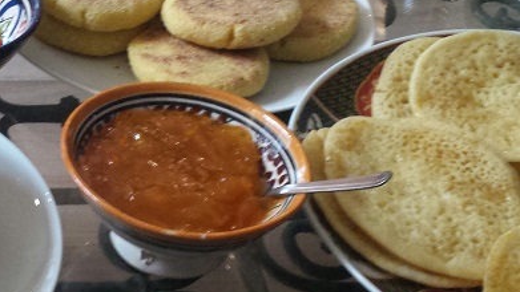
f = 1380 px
How much jaw opening does the ceramic bowl with floral pattern at [166, 239] require?
Answer:
roughly 11.6 centimeters
From where the camera stands, is the white ceramic dish at [119, 65] or the ceramic bowl with floral pattern at [166, 239] closer?
Answer:
the ceramic bowl with floral pattern
How far is the bowl of apricot jam at [182, 165] from where the picture was taken?
Answer:
roughly 65.6 centimeters
How long is it, the bowl of apricot jam at [182, 165]?
Answer:
roughly 11.9 centimeters
